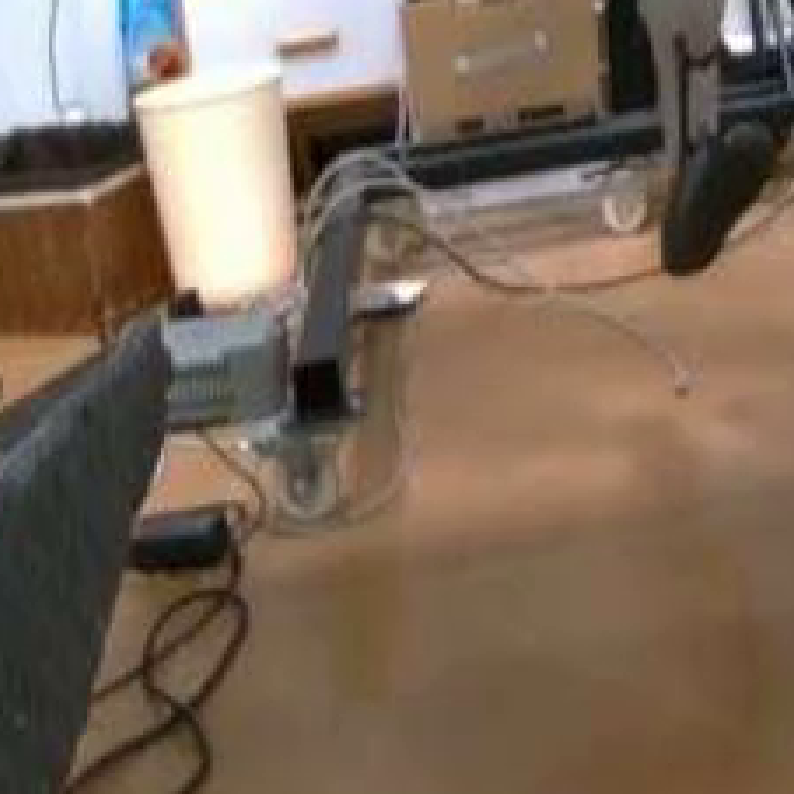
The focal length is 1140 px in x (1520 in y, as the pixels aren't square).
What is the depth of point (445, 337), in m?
1.63
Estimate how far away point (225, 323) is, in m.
1.53
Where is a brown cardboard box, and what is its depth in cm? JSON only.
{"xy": [501, 43], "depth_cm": 205.9}
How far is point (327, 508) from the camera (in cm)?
121.9
